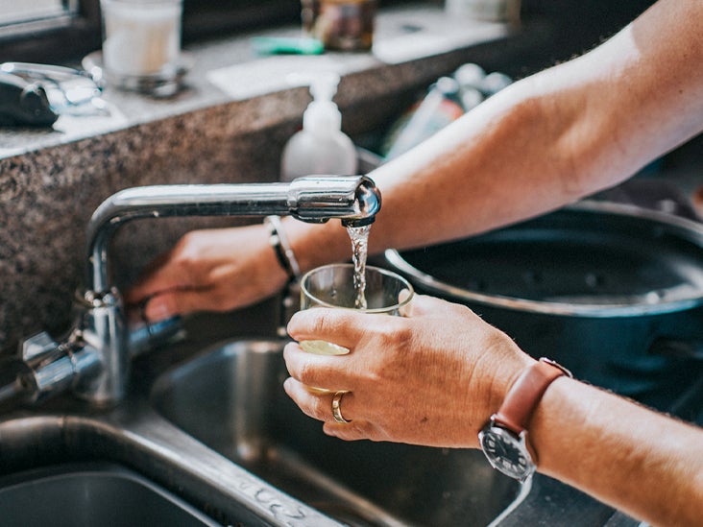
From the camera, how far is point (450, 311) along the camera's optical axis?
758 millimetres

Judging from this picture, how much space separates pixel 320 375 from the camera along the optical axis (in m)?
0.73

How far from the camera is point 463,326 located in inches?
29.1

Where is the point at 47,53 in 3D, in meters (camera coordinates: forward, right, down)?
(1.32, -0.47, -0.32)

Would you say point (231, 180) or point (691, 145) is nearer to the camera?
point (231, 180)

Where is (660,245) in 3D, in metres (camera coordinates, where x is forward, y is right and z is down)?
(1.29, 0.46, -0.03)

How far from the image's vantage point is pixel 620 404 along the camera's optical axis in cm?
69

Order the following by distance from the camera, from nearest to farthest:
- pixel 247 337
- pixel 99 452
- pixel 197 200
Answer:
1. pixel 197 200
2. pixel 99 452
3. pixel 247 337

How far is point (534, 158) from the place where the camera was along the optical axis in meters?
1.05

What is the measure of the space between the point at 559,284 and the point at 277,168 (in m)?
0.48

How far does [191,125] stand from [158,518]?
517 millimetres

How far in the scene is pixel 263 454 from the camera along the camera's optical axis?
116cm

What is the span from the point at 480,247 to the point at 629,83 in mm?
402

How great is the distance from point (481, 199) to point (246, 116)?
0.38 metres

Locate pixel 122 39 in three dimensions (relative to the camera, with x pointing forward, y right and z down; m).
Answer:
(1.19, -0.32, -0.31)

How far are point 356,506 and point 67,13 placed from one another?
2.89 feet

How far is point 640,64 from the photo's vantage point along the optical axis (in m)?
0.96

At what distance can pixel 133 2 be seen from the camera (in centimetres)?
118

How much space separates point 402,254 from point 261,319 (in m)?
0.22

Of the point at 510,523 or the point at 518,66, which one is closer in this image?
the point at 510,523

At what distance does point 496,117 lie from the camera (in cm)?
105

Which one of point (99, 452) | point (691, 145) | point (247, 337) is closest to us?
point (99, 452)
